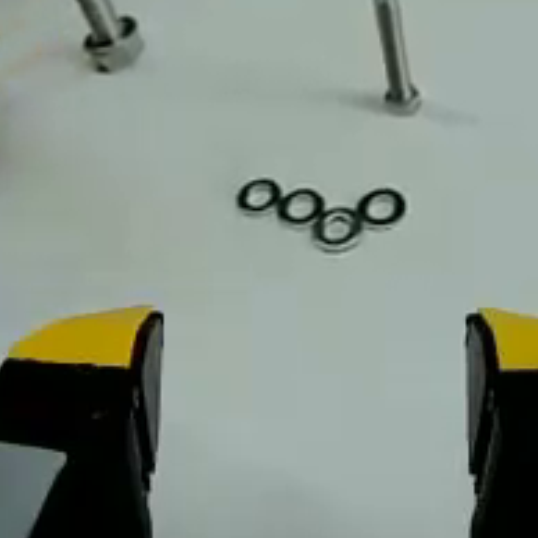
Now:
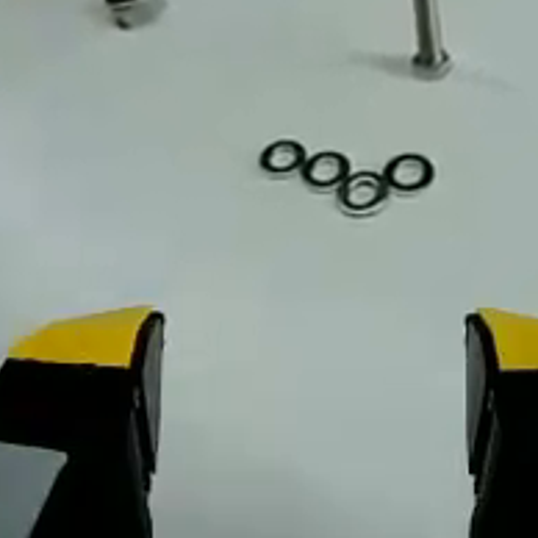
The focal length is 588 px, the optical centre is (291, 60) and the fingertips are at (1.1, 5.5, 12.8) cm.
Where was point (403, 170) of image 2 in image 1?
[376, 204]
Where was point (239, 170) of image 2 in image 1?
[218, 209]
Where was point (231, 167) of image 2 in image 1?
[210, 207]
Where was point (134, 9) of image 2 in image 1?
[113, 54]
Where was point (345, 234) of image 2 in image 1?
[322, 269]
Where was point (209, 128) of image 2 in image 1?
[188, 170]
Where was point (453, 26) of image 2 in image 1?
[419, 64]
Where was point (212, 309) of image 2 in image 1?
[197, 342]
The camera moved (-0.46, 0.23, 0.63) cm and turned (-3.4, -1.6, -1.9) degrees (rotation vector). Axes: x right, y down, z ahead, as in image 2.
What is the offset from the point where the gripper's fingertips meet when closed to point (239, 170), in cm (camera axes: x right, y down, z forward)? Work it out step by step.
Match in image 1: (218, 209)
Lens distortion: small
Corrected for the turn = (218, 209) rotated by (3.4, 1.6, 1.9) degrees = (231, 170)
Shift in x = 231 - 239 = -8 px, too small to triangulate
Estimated depth ≈ 24.0 cm
Right of the camera = (x - centre x) * depth / focal length = (239 - 291) * 24.0 / 588 = -2.1 cm
Down from the camera = (y - centre y) * depth / focal length = (170 - 60) * 24.0 / 588 = 4.5 cm
Offset = (right, down, depth) - fingertips = (-2.1, 4.5, 24.0) - (1.1, 5.5, 12.8) = (-3.2, -1.0, 11.2) cm
If I closed now, would that point be between the fingertips? no
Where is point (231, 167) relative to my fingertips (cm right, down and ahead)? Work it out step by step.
Match in image 1: (210, 207)
Lens distortion: small
Corrected for the turn = (210, 207) rotated by (3.4, 1.6, 1.9) degrees = (223, 168)
Shift in x = 223 - 231 = -8 px, too small to triangulate
Estimated depth ≈ 24.2 cm
Right of the camera = (x - centre x) * depth / focal length = (231 - 291) * 24.2 / 588 = -2.5 cm
Down from the camera = (y - centre y) * depth / focal length = (167 - 60) * 24.2 / 588 = 4.4 cm
Offset = (right, down, depth) - fingertips = (-2.5, 4.4, 24.2) - (1.1, 5.5, 12.8) = (-3.6, -1.1, 11.4) cm
If I closed now, would that point be between the fingertips? no
